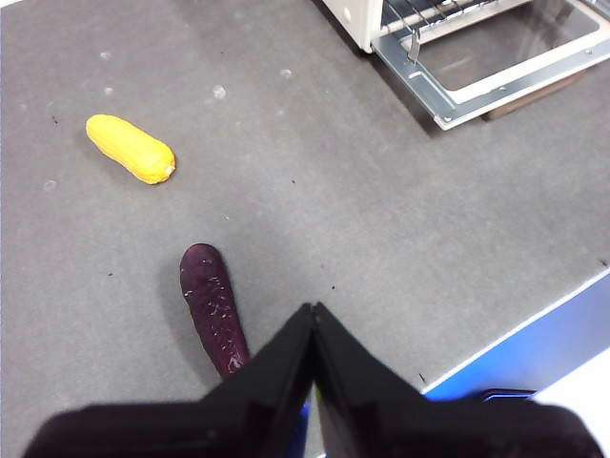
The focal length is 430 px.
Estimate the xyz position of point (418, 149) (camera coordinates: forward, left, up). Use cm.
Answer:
(50.5, -12.5, 9.4)

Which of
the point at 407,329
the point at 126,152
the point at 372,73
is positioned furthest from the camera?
the point at 372,73

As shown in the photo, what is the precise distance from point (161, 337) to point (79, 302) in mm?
98

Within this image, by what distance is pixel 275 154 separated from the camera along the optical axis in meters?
0.516

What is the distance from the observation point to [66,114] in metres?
0.565

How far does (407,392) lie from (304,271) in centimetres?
36.6

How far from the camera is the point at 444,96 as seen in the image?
0.479 meters

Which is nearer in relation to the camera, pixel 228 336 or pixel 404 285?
pixel 228 336

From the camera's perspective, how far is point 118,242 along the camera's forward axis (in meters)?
0.475

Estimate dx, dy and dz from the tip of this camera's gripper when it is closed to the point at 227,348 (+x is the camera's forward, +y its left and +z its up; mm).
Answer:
(258, 75, -75)

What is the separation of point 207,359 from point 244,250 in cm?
11.5

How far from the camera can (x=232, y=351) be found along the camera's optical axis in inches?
14.99

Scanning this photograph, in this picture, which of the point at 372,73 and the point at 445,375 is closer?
the point at 445,375

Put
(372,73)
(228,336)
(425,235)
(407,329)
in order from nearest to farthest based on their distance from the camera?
(228,336)
(407,329)
(425,235)
(372,73)

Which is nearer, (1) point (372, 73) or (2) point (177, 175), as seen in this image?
(2) point (177, 175)

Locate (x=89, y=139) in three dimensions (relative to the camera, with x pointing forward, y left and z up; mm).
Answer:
(543, 278, 112)

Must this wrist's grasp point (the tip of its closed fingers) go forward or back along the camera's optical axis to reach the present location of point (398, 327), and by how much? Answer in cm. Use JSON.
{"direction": "forward", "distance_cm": 29.0}

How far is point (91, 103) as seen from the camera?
57.2 cm

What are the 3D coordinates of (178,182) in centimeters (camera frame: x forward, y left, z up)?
(50.6, 15.6, 5.5)

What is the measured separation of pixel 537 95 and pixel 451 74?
0.103 metres

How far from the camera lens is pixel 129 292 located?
0.448m

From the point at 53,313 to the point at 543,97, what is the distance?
1.970 feet

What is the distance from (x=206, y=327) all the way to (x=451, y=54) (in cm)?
44.9

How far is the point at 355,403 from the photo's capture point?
75 millimetres

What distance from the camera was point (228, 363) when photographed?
0.377 metres

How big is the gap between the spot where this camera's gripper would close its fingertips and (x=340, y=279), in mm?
318

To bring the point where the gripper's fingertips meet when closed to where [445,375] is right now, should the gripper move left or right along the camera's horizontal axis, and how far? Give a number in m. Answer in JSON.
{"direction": "right", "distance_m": 0.119}
